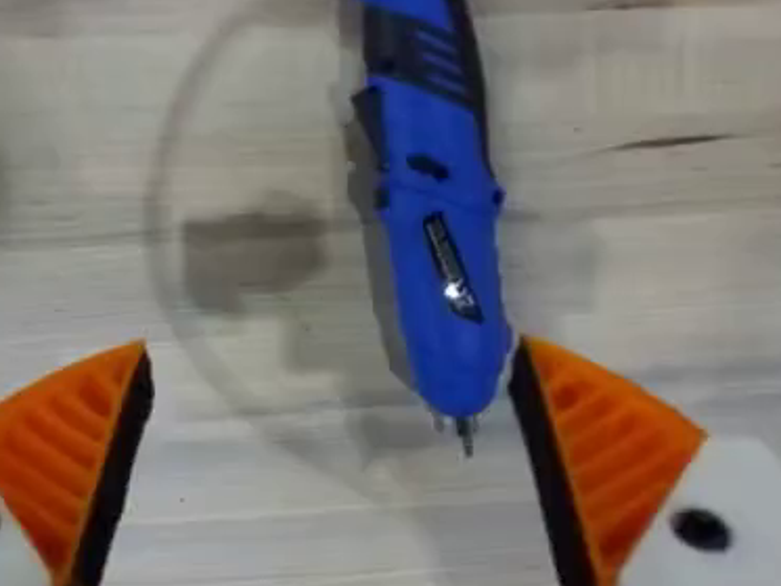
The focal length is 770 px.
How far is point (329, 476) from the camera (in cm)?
39.2
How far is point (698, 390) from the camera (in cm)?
38.8
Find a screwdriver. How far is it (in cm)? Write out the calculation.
Pixel: (428, 191)
Edge pixels: (377, 211), (501, 190)
Span in the image = sqrt((501 - 377)**2 + (211 - 190)**2) = 126 px
Real span ~ 5.3 cm
Depth = focal length * real span / span in the image = 770 * 5.3 / 126 = 32.4 cm
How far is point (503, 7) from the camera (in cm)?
33.3
